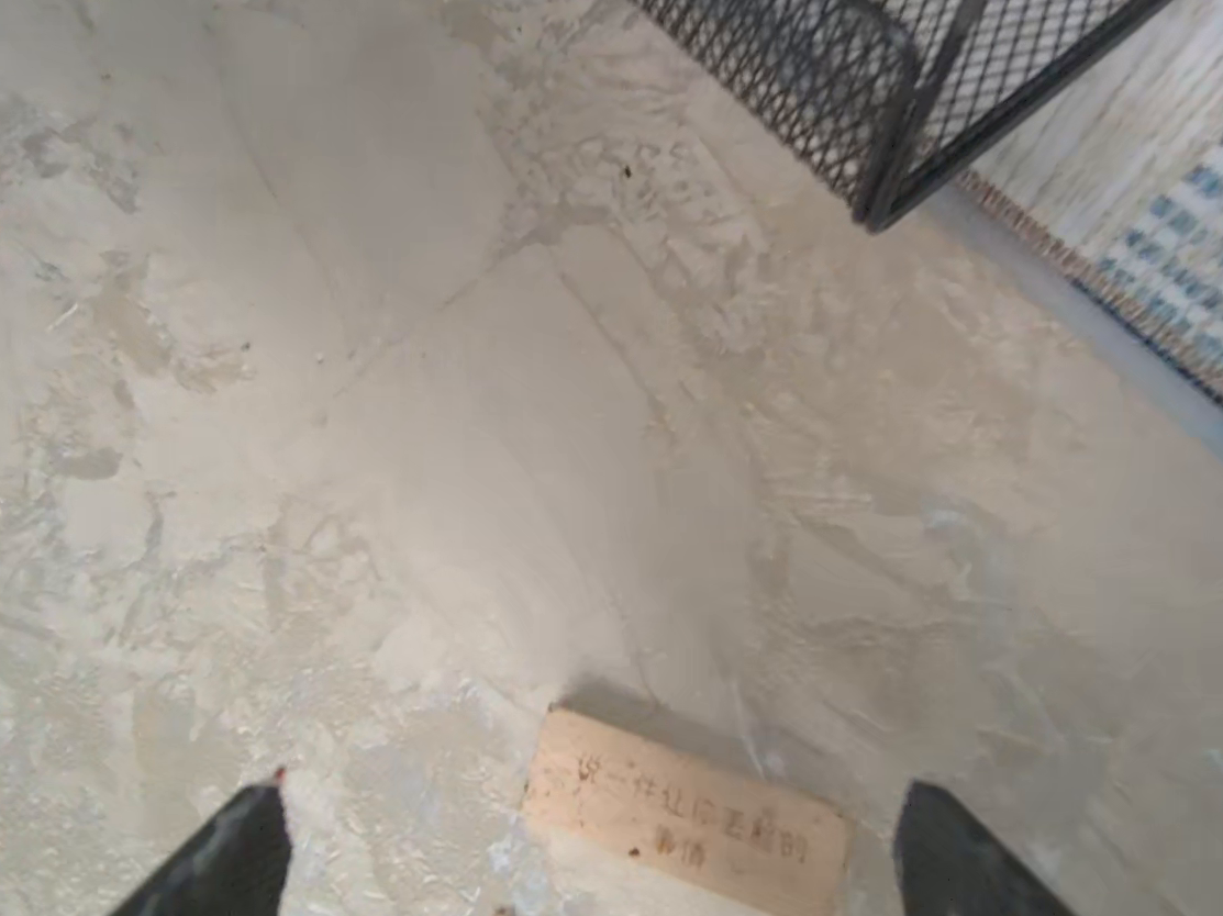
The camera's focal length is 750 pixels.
Query: What's the depth to the lone brick at (688,815)?
1: 17.4 cm 2: 60.6 cm 3: 32.5 cm
Result: 1
Query: The length of the lone brick at (688,815) is what?
1: 15.1 cm 2: 7.6 cm 3: 21.4 cm 4: 10.7 cm
Result: 2
